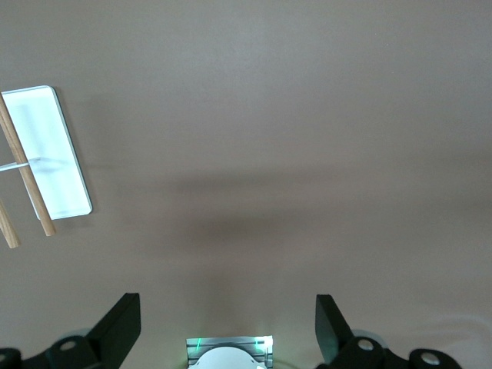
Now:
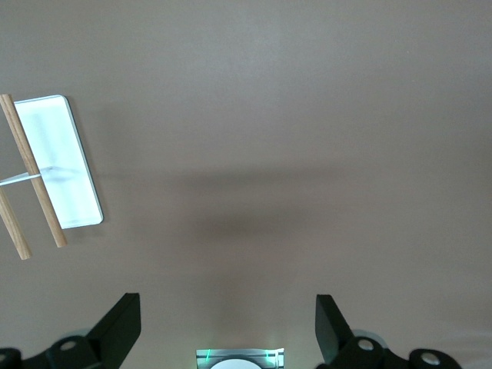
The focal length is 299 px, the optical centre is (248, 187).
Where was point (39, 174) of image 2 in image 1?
[27, 163]
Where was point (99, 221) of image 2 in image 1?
[88, 212]
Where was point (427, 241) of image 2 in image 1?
[408, 227]
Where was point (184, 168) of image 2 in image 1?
[173, 158]
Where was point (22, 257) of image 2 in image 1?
[11, 246]
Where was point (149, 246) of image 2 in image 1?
[138, 236]
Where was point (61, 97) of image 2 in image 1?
[49, 87]
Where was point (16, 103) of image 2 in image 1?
[3, 93]
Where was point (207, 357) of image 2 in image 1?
[197, 345]
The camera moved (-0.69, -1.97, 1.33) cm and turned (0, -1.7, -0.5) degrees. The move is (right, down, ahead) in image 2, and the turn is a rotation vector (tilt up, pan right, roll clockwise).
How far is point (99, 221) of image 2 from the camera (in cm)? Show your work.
Same point in image 1: (88, 212)
Lens distortion: small
With the camera's turn undone = (88, 212) rotated by (0, 1.7, 0.5) degrees = (99, 210)
Parallax in y = 210 - 221 = -11 px
Pixels from centre = 210 - 187 = 23 px
Depth = (focal length · move down - pixels from centre · move ahead) / parallax = (299 · (-1.97) - 23 · 1.33) / (-11) = (-589.03 - 30.59) / (-11) = -619.62 / (-11) = 56.3 cm
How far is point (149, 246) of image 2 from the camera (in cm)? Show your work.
Same point in image 1: (138, 236)
Lens distortion: small
With the camera's turn undone = (138, 236) rotated by (0, 1.7, 0.5) degrees = (148, 235)
Parallax in y = 235 - 246 = -11 px
Pixels from centre = 235 - 187 = 48 px
Depth = (focal length · move down - pixels from centre · move ahead) / parallax = (299 · (-1.97) - 48 · 1.33) / (-11) = (-589.03 - 63.84) / (-11) = -652.87 / (-11) = 59.4 cm
